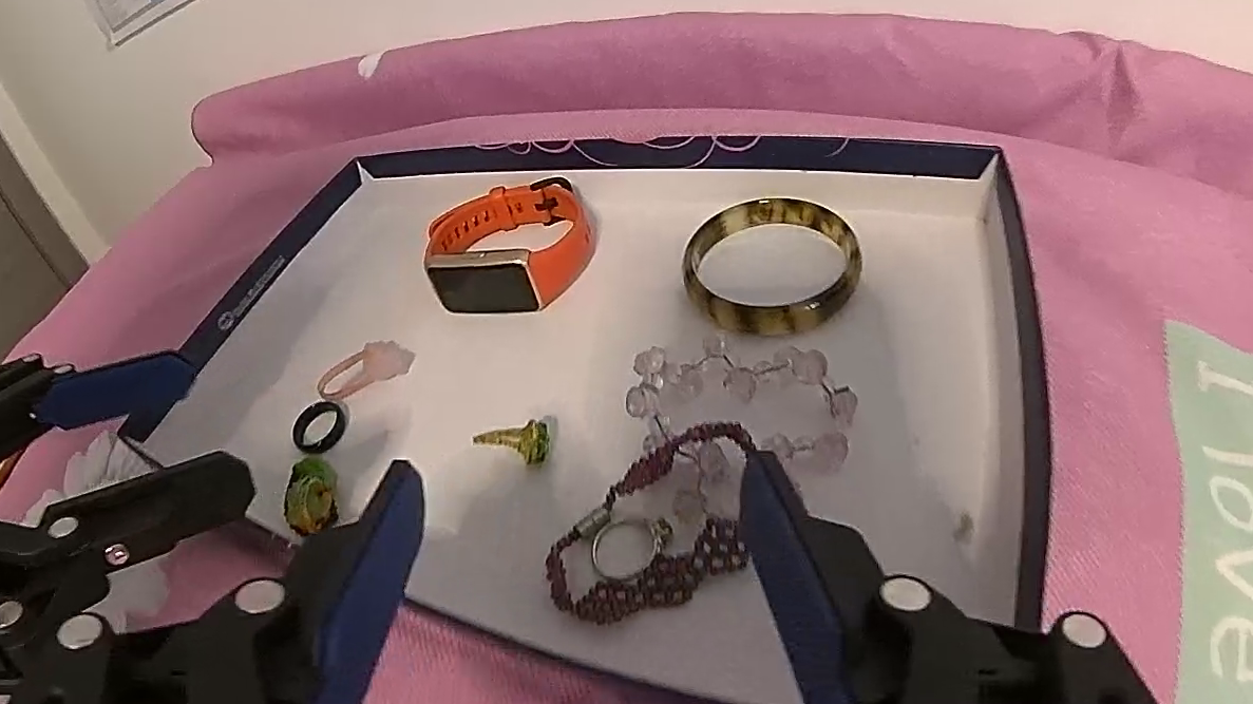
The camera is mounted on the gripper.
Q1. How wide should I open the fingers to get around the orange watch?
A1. 6.3 centimetres

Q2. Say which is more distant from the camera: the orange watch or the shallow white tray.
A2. the orange watch

